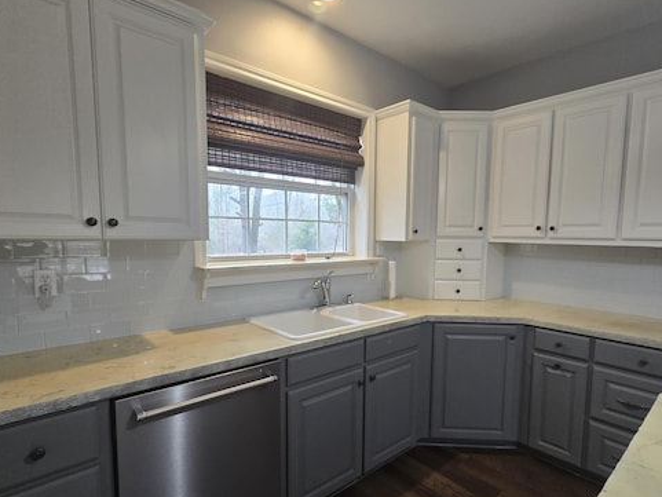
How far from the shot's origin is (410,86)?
297 cm

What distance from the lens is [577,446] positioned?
6.35 feet

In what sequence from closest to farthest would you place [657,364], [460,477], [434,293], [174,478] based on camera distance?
[174,478]
[657,364]
[460,477]
[434,293]

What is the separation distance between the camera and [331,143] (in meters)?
2.52

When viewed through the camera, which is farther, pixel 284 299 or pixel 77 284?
pixel 284 299

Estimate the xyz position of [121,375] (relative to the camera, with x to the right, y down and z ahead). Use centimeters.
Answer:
(-71, 44, 133)

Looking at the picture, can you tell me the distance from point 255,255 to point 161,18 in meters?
1.19

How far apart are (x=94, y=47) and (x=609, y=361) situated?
2.67m

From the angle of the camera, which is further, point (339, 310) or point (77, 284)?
point (339, 310)

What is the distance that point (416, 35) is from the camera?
2480mm

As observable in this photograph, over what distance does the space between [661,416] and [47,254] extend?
217cm

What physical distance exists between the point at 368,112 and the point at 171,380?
6.85 feet

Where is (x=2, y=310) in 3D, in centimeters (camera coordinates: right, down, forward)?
(-124, 24, 154)

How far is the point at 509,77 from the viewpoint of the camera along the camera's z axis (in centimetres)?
285

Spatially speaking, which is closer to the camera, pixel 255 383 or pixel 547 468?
pixel 255 383

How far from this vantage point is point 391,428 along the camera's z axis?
6.90ft

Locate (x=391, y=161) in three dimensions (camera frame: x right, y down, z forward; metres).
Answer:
(0.43, -0.60, 2.61)

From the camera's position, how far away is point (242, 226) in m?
2.26

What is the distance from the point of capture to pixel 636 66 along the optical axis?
2.22 metres

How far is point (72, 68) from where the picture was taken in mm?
1401

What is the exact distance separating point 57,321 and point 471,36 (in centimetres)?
278

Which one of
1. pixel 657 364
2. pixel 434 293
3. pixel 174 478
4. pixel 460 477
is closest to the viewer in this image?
pixel 174 478

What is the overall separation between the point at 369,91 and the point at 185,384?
2.23 m
